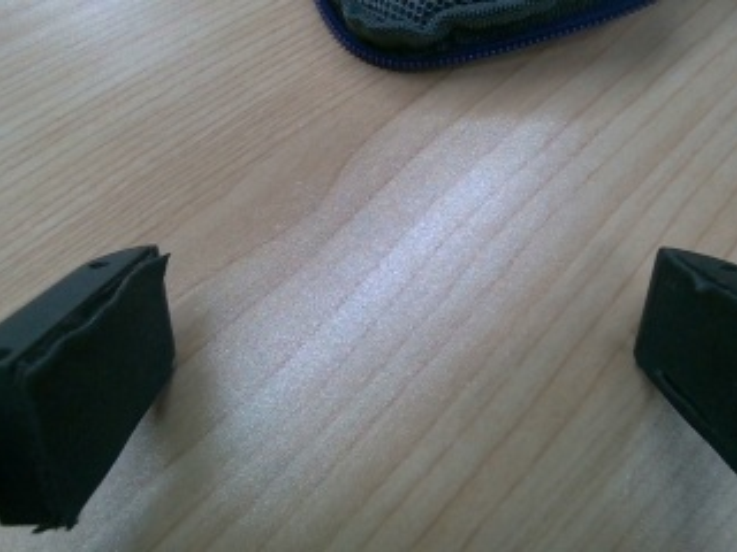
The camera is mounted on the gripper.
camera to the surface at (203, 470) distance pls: Depth: 89 mm.
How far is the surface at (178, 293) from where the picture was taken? 103 mm.
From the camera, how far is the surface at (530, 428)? The camera is 92 mm from the surface at (530, 428).
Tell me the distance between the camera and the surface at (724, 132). It's roughly 120 mm from the lens.
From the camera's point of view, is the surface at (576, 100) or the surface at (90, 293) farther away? The surface at (576, 100) is more distant.
